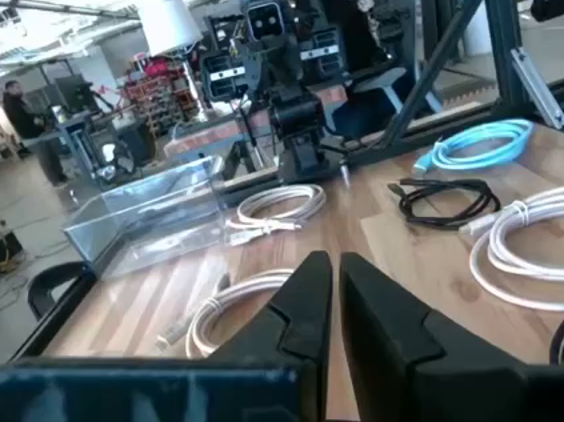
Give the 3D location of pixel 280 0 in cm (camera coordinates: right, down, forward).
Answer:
(-0.1, -27.1, 55.0)

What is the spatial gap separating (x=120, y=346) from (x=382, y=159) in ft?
1.60

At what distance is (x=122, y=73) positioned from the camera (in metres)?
4.32

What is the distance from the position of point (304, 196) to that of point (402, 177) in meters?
0.15

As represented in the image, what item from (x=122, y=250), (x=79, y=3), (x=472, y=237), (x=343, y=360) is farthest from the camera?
(x=79, y=3)

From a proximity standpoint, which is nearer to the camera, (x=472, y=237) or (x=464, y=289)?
(x=464, y=289)

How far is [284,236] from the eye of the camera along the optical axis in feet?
1.91

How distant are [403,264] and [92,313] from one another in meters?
0.41

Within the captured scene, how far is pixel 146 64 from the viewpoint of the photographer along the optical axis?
421.2 centimetres

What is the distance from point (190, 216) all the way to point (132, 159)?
12.237 feet

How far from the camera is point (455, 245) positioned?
427 mm

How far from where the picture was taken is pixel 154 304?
0.54 meters

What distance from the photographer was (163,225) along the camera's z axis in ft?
2.34

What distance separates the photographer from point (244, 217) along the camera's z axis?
2.137ft

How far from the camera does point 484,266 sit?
383mm

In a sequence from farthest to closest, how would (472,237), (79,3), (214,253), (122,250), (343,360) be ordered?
(79,3), (122,250), (214,253), (472,237), (343,360)

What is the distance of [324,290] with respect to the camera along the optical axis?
83mm

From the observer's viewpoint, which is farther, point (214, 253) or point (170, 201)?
point (170, 201)

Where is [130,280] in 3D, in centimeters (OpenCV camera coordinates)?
(-21.9, 10.0, 63.4)

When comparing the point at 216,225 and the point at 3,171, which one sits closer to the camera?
the point at 216,225

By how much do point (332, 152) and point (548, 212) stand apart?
402 mm

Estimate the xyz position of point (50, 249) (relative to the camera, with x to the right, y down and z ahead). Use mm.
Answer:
(-1892, 315, 3580)

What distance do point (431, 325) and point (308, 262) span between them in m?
0.04
